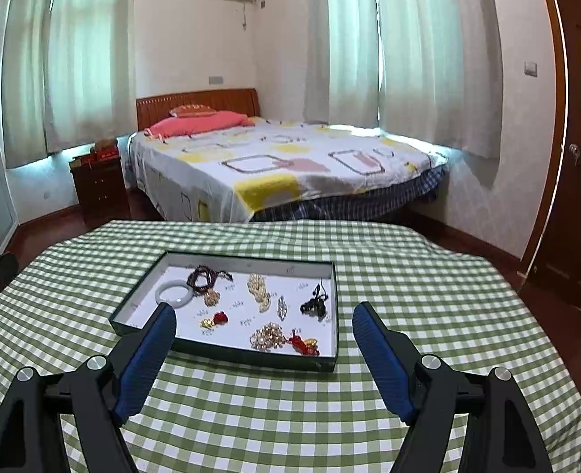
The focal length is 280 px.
camera range gap the surface at <162, 186> over the surface at <54, 266>: 0.83 metres
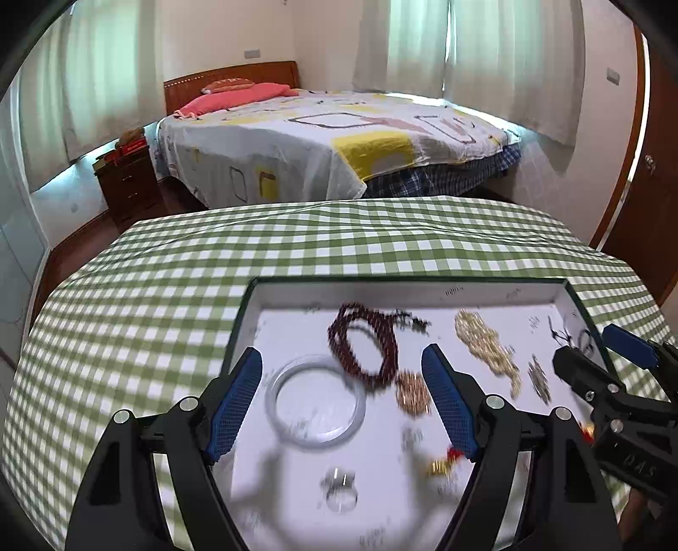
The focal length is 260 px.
camera range gap the surface at <499, 349> over the surface at <270, 464>: 0.06 metres
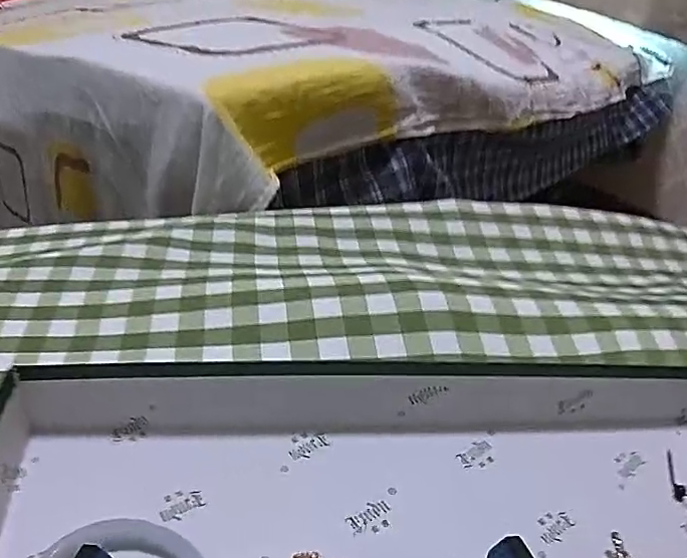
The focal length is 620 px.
camera range gap the surface at <556, 306> over the surface at <425, 366>: 0.10 metres
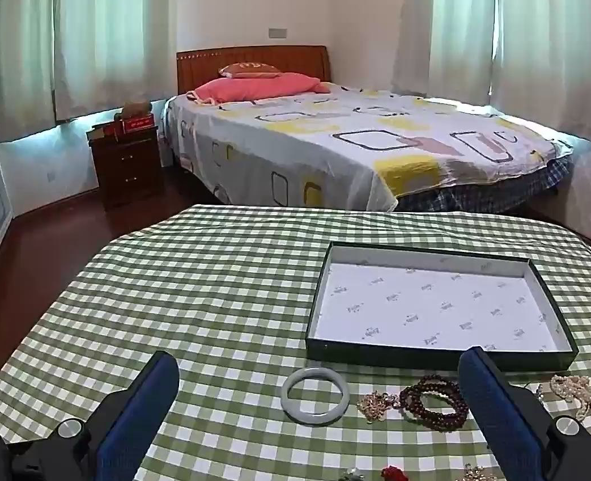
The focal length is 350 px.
camera range gap the surface at <231, 29> over the surface at <220, 361>: 1.98 metres
